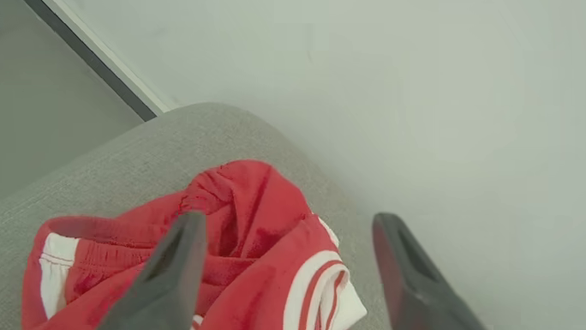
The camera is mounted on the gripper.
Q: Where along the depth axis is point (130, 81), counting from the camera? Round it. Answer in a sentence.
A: The camera is 69 centimetres from point (130, 81).
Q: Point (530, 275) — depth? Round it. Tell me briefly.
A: About 54 centimetres.
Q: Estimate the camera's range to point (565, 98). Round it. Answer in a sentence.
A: The depth is 45 centimetres.
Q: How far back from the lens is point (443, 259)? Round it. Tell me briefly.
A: Roughly 58 centimetres.
